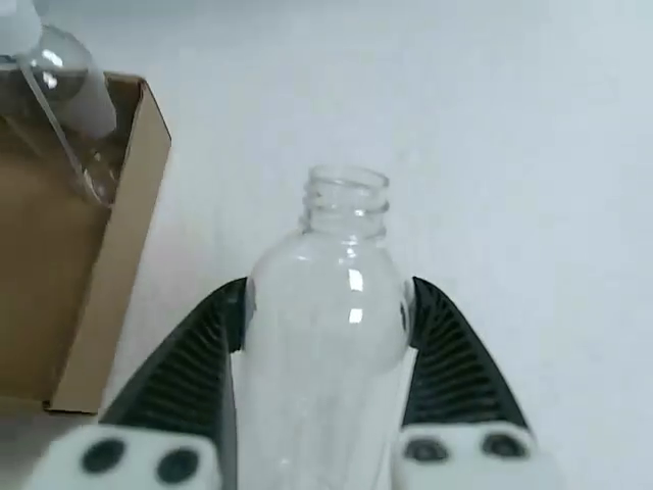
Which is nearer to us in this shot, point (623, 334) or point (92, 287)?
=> point (92, 287)
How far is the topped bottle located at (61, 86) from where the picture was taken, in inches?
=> 7.4 inches
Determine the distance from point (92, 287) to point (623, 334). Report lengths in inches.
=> 11.2 inches
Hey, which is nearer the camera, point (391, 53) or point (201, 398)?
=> point (201, 398)
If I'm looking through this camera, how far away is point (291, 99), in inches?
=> 12.3 inches
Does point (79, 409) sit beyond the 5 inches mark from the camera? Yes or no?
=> yes
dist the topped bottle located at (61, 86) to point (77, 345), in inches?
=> 4.3 inches
